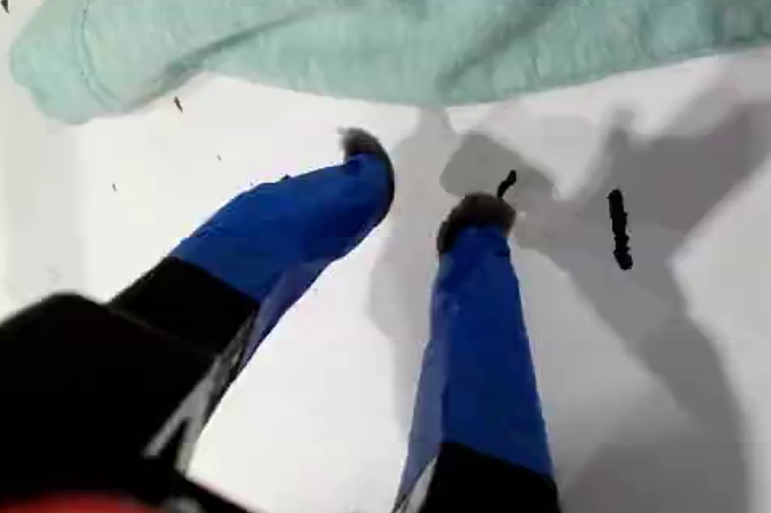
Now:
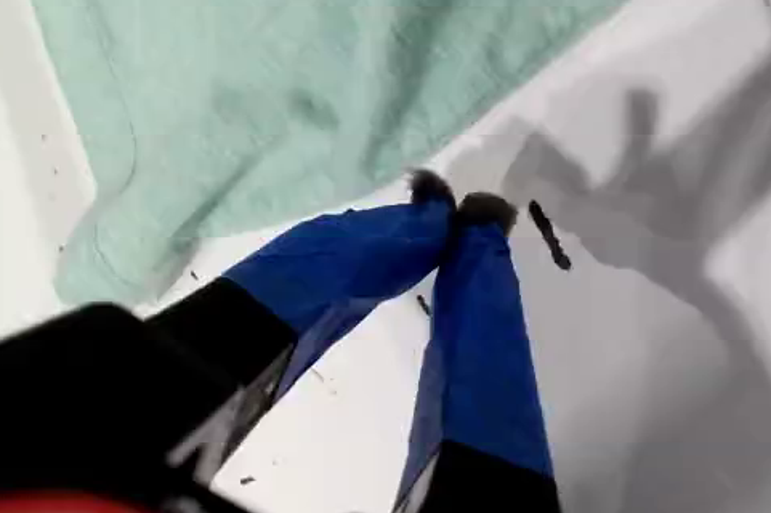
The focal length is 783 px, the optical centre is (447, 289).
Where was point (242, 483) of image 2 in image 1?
hidden
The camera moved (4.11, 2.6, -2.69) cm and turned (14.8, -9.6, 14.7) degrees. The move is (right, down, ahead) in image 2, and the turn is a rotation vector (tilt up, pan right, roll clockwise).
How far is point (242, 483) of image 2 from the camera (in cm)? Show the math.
Same point in image 1: hidden, so can't triangulate
Depth ~ 26.6 cm
